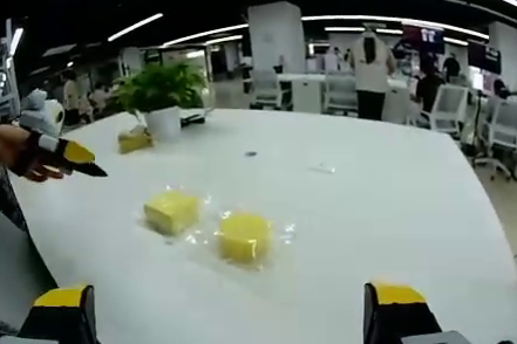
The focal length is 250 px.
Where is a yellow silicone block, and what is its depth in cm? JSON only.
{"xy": [172, 210], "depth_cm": 42.3}
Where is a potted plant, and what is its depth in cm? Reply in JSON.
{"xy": [162, 89], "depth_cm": 86.9}
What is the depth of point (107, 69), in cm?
489.3
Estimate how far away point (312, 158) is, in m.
0.651
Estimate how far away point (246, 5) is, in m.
4.813
